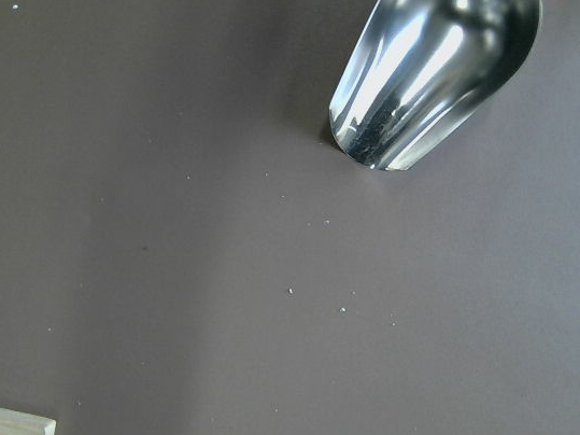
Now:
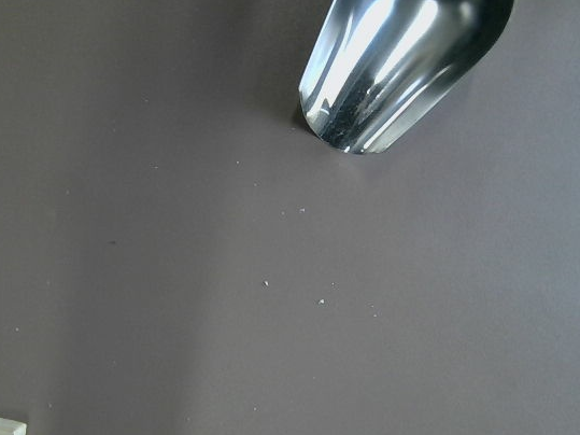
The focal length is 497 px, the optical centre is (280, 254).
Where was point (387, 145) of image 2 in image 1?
[411, 164]
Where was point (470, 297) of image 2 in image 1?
[485, 309]
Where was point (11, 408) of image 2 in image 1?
[41, 405]
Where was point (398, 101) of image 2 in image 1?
[423, 122]
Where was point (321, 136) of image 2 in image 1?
[347, 152]
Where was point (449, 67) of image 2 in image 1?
[473, 91]
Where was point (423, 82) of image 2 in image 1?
[447, 104]
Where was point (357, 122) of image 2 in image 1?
[382, 141]
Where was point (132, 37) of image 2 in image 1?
[169, 52]
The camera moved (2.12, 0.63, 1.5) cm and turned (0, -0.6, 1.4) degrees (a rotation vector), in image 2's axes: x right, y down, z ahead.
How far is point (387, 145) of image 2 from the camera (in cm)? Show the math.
Same point in image 1: (411, 164)
Lens distortion: small
Corrected for the turn = (411, 164) rotated by (0, 0.6, -1.4) degrees = (414, 161)
Disparity in x = 414 − 387 = 27 px
Pixels from centre = 414 − 280 = 134 px
Depth = (focal length × move right − pixels from centre × move ahead) ÷ disparity = (497 × 2.12 − 134 × 1.5) ÷ 27 = (1053.64 − 201) ÷ 27 = 852.64 ÷ 27 = 31.6 cm
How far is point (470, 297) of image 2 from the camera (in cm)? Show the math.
Same point in image 1: (485, 309)
Lens distortion: small
Corrected for the turn = (485, 309) rotated by (0, 0.6, -1.4) degrees = (492, 304)
Disparity in x = 492 − 470 = 22 px
Pixels from centre = 492 − 280 = 212 px
Depth = (focal length × move right − pixels from centre × move ahead) ÷ disparity = (497 × 2.12 − 212 × 1.5) ÷ 22 = (1053.64 − 318) ÷ 22 = 735.64 ÷ 22 = 33.4 cm
